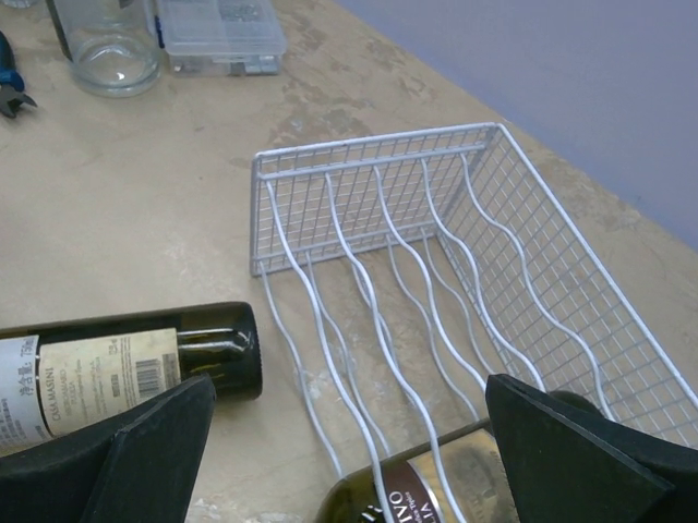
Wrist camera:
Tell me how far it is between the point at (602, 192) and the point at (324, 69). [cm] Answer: 39.0 cm
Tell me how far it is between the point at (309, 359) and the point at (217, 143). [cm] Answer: 25.8 cm
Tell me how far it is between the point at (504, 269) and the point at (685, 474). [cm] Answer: 43.7 cm
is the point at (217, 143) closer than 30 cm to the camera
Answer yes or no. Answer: No
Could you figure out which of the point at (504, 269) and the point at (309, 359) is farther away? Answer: The point at (504, 269)
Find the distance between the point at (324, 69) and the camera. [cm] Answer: 61.3 cm
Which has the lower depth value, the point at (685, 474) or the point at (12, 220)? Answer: The point at (685, 474)
